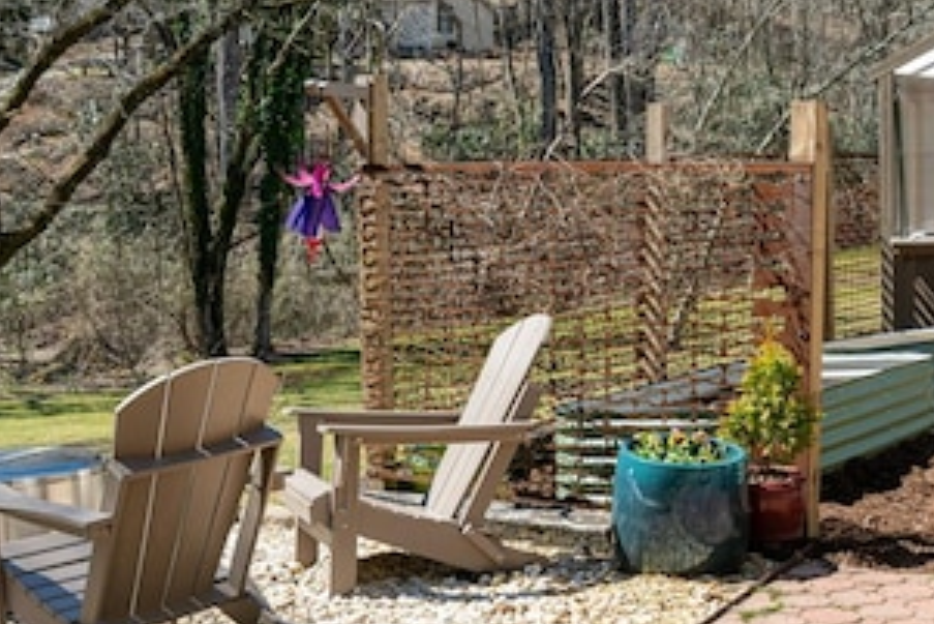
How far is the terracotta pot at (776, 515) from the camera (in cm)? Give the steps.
Endpoints: (772, 469), (772, 551)
Physical span ~ 30.6 cm
Span in pixels = 551 - 469 = 82 px
Focal length ~ 1530 px
Depth = focal length * physical span / span in pixels = 1530 * 30.6 / 82 = 571.0 cm
